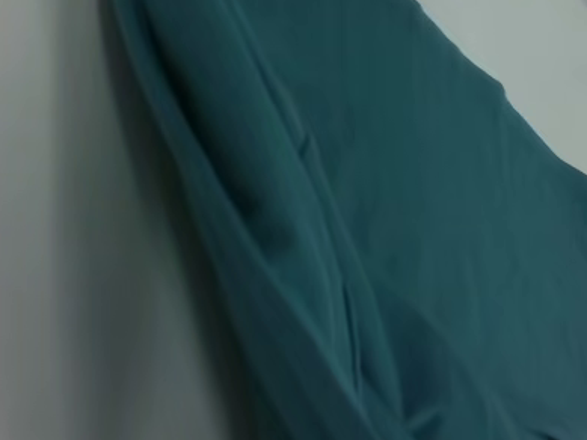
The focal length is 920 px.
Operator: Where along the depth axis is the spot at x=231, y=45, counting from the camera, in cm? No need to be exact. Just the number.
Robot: 29
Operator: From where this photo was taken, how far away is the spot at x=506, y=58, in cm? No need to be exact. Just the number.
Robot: 70
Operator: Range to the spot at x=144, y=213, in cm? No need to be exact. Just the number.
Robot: 28
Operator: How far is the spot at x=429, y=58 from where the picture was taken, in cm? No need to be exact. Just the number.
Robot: 55
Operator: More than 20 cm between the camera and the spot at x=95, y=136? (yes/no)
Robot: yes
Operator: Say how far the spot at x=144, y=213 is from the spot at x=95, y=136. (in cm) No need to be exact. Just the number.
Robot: 3
